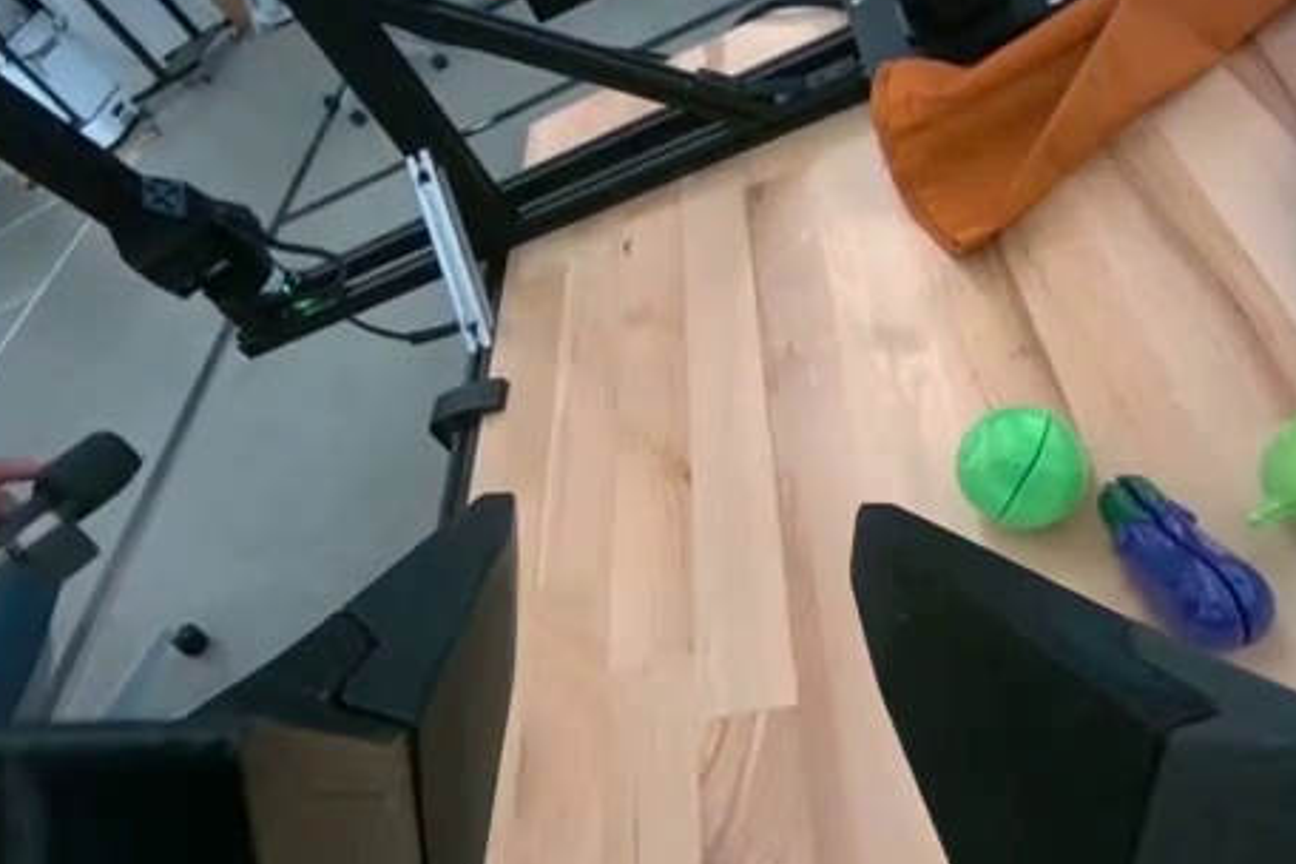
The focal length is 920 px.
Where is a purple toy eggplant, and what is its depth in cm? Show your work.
Pixel: (1206, 589)
Edge pixels: (1149, 601), (1207, 534)
Size in the image = √((1207 - 1149)² + (601 - 534)²) = 89 px
True size ≈ 3.1 cm
Depth = focal length × true size / size in the image = 920 × 3.1 / 89 = 32.0 cm
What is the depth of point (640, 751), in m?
0.41
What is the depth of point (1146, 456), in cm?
38.1
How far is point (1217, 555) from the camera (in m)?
0.32
